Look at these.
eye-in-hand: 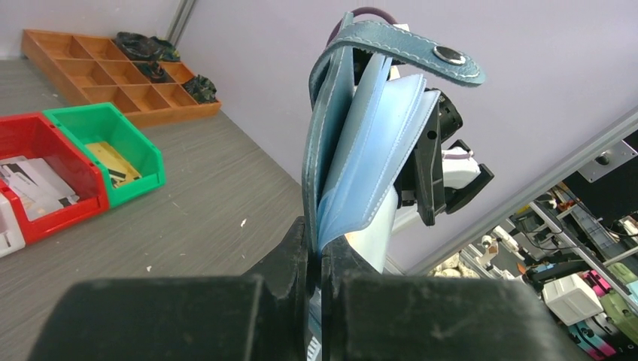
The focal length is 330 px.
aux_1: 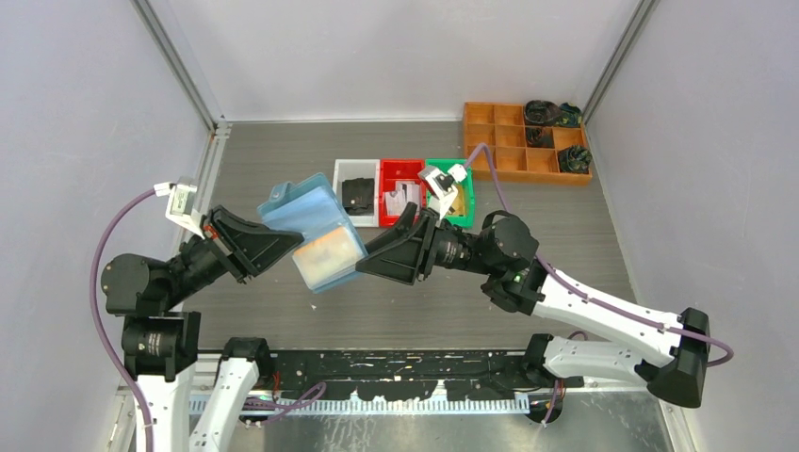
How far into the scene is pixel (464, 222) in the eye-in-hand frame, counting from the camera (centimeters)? The depth of pixel (464, 222) in the eye-in-hand frame is 87.1 cm.
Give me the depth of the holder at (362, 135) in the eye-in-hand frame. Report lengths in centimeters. In camera coordinates, the holder at (362, 135) in the eye-in-hand frame has a depth of 12.6 cm.
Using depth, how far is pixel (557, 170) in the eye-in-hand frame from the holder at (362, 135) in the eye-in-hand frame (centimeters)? Going straight from pixel (557, 170) in the eye-in-hand frame to the holder at (362, 135) in the eye-in-hand frame covers 81.7 cm.
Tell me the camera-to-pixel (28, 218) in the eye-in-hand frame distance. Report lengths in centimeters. The range from the camera to pixel (28, 218) in the eye-in-hand frame is 42.2 cm.
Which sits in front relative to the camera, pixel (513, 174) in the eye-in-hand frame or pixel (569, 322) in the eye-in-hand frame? Between pixel (513, 174) in the eye-in-hand frame and pixel (569, 322) in the eye-in-hand frame, the one that comes first in depth is pixel (513, 174) in the eye-in-hand frame.
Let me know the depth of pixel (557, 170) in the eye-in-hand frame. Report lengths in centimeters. Pixel (557, 170) in the eye-in-hand frame appears at a camera distance of 74.4 cm.
